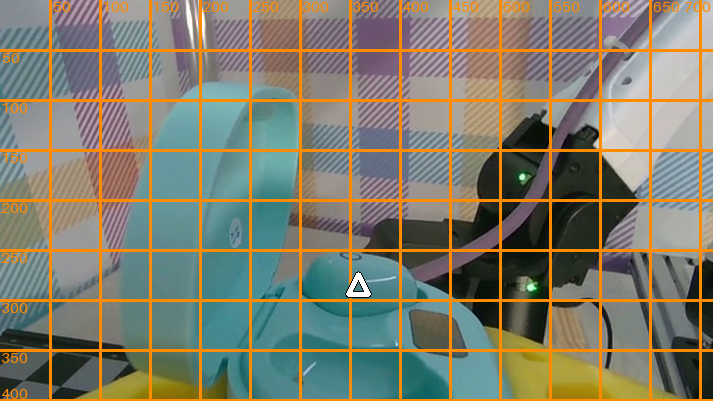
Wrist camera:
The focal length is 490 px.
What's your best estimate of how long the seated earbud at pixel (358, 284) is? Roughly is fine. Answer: 20 millimetres
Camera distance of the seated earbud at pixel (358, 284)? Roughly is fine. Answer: 80 millimetres
